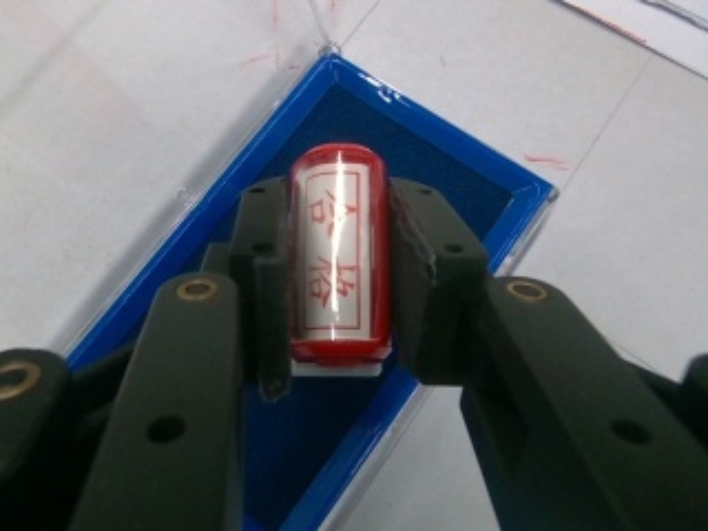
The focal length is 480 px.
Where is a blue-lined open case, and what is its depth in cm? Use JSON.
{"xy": [463, 186], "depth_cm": 14.4}
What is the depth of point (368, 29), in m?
0.176
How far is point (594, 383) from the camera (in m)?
0.060
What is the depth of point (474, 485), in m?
0.137
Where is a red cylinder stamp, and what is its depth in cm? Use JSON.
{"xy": [337, 253], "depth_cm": 10.2}
